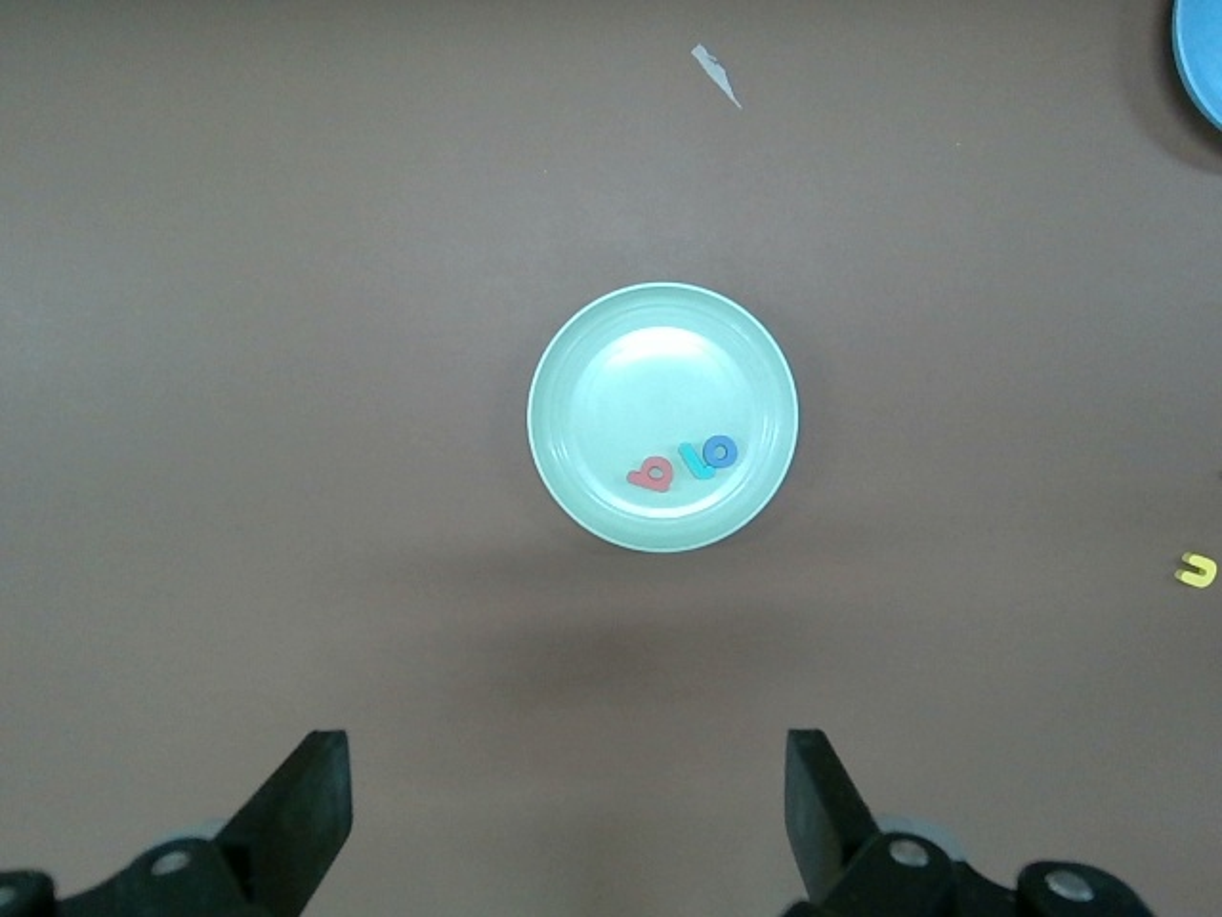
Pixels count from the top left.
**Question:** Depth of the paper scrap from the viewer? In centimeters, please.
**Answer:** 53.2 cm

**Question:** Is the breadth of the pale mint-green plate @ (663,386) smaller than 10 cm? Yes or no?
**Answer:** No

